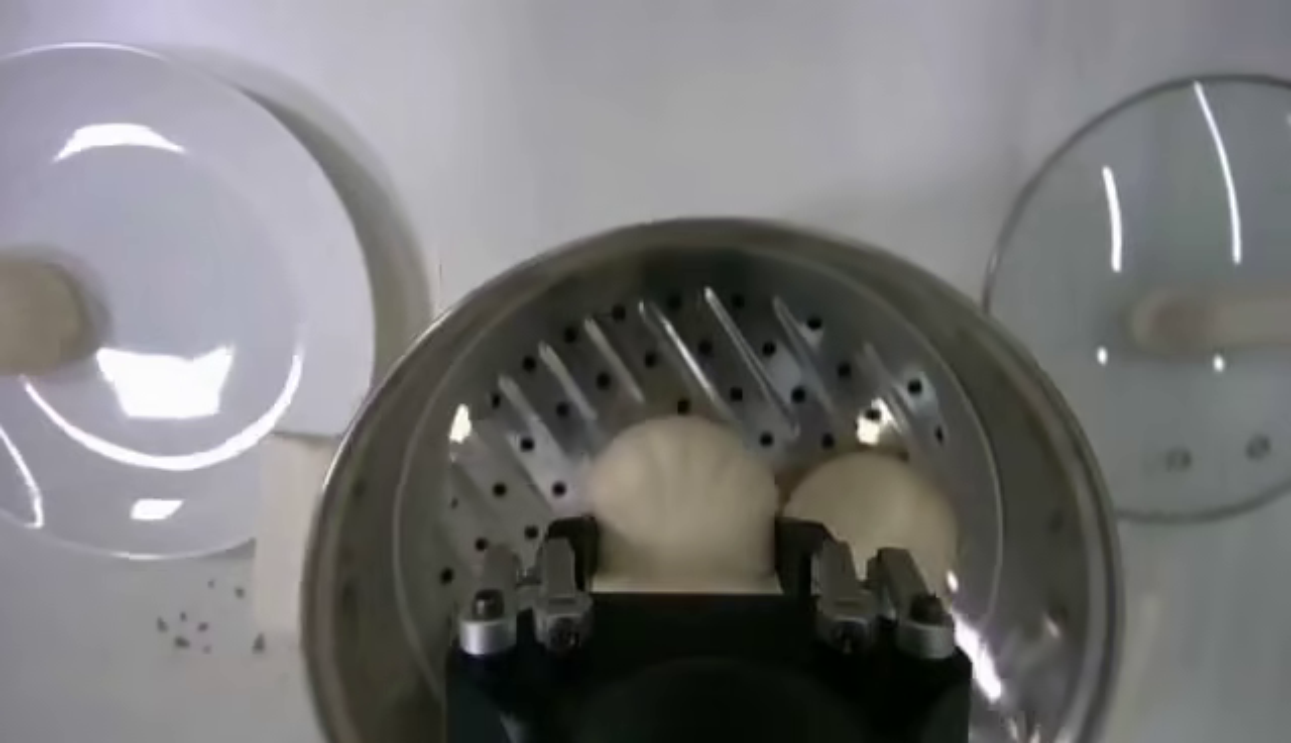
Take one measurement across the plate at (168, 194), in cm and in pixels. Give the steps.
Real size ≈ 31.7 cm
Edge pixels: (186, 67), (186, 554)
Size in pixels = 554 - 67 = 487 px
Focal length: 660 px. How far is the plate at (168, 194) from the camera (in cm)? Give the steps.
Distance from the camera = focal length × real size / size in pixels = 660 × 31.7 / 487 = 43.0 cm
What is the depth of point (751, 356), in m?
0.297
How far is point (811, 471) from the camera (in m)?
0.300
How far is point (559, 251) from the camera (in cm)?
21.8
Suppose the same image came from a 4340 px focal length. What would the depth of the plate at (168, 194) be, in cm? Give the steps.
Distance from the camera = focal length × real size / size in pixels = 4340 × 31.7 / 487 = 282.5 cm
